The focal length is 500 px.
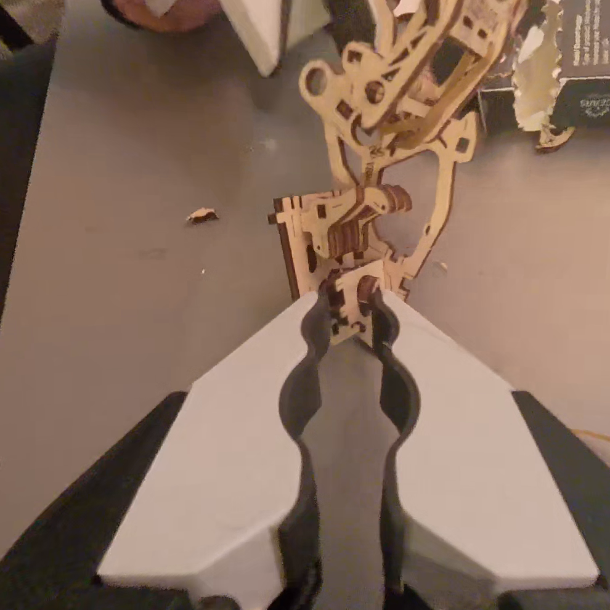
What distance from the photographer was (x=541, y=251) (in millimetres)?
172

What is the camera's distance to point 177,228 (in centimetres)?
22.0

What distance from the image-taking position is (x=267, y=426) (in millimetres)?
86

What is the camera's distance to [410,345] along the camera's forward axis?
0.10 m

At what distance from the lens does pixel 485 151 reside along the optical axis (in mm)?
193

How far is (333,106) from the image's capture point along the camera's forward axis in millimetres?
137

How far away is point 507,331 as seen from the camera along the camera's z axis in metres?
0.16
